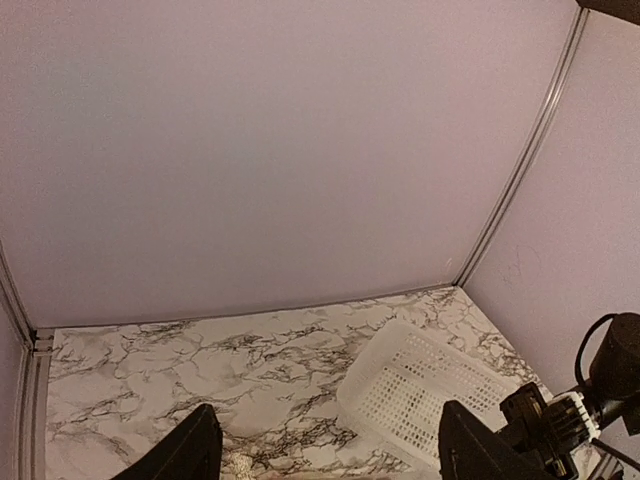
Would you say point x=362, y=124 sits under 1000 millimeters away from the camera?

Yes.

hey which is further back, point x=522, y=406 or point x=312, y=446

The farther one is point x=312, y=446.

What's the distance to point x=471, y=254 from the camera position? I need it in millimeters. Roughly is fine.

Somewhere near 1008 millimeters.

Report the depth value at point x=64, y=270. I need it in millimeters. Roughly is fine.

Somewhere near 474 millimeters.

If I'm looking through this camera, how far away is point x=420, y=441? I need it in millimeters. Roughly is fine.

It's about 547 millimeters away.

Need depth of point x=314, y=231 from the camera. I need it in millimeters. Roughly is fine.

Around 679 millimeters.

